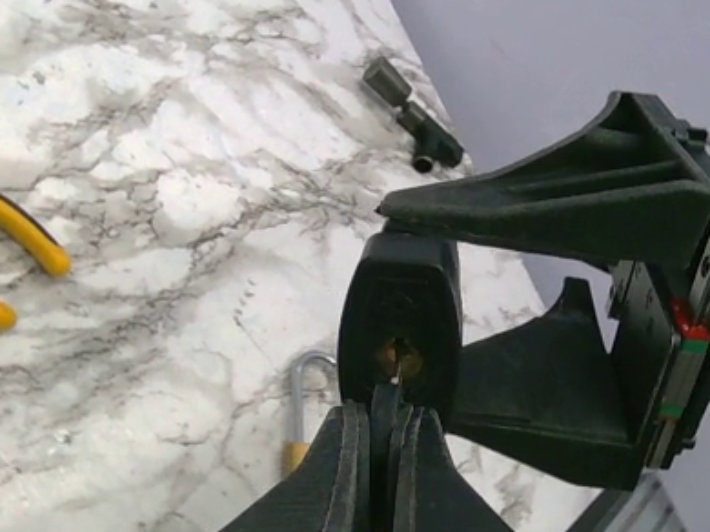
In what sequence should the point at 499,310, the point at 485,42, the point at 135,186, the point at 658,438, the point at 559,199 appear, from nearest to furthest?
the point at 559,199 → the point at 658,438 → the point at 135,186 → the point at 499,310 → the point at 485,42

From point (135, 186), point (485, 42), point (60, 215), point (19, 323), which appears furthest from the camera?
point (485, 42)

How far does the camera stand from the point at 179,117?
1.630 ft

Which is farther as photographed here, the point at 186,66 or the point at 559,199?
the point at 186,66

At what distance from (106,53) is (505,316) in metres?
0.40

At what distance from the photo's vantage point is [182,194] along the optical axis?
0.47 m

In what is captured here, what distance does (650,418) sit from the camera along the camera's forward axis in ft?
0.64

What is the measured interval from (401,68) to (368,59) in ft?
0.17

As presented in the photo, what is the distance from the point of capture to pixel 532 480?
0.58 meters

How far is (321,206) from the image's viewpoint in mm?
557

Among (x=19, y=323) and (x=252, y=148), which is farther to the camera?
(x=252, y=148)

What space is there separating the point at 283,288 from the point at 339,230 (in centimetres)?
9.3

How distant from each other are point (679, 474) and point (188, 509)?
558 millimetres

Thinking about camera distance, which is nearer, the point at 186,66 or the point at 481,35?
the point at 186,66

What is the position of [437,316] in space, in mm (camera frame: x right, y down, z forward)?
(20, 12, 167)

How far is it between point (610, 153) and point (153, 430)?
267mm

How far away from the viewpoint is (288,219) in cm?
52.4

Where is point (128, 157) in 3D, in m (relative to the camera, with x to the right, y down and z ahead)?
(-0.135, -0.064, 0.450)

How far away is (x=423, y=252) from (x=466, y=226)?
0.01m

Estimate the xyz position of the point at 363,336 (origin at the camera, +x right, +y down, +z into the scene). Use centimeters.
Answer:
(0.2, 1.7, 17.0)

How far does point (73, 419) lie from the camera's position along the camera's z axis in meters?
0.35

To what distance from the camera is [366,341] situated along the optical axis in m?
0.17

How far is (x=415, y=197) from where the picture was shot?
0.607ft
